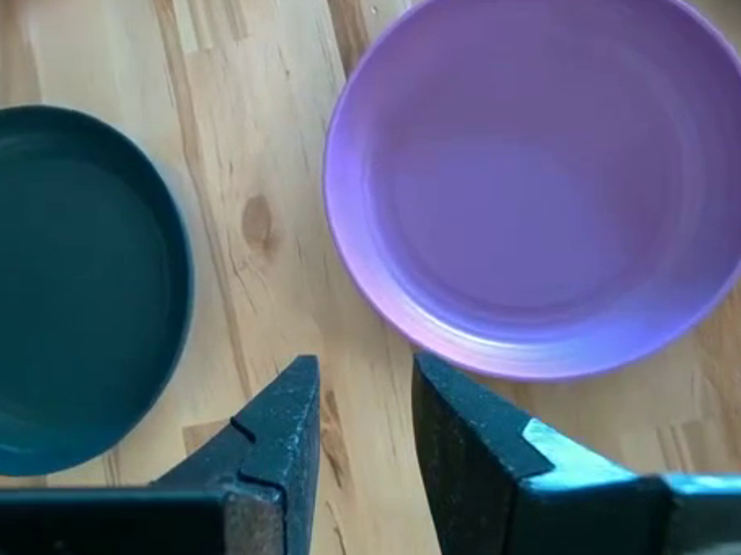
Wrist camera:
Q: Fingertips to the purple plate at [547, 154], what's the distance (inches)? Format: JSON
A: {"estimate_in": 8.3}
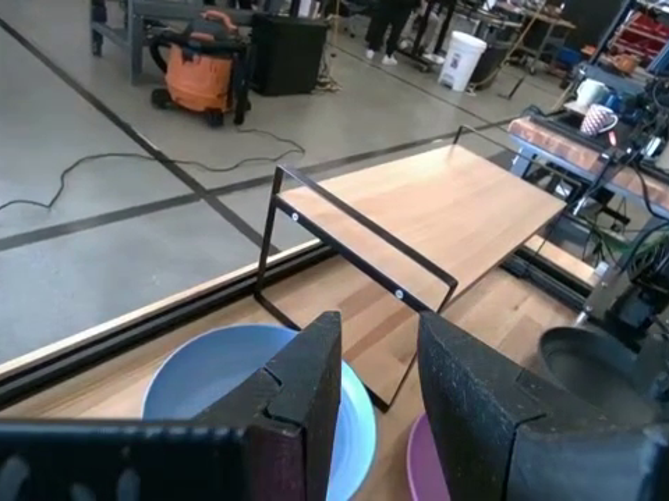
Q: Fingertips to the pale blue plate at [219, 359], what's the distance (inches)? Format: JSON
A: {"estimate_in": 14.1}
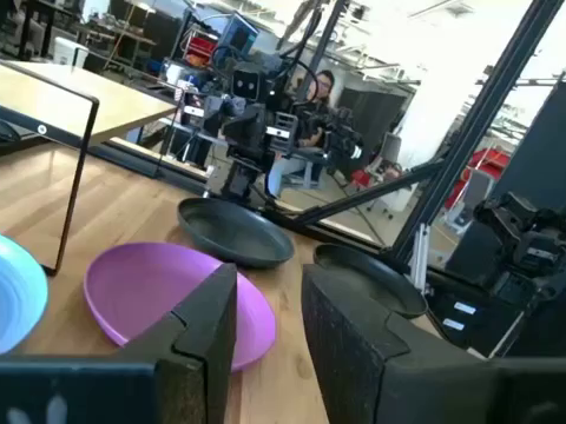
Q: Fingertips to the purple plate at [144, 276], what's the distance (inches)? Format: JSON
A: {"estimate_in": 13.6}
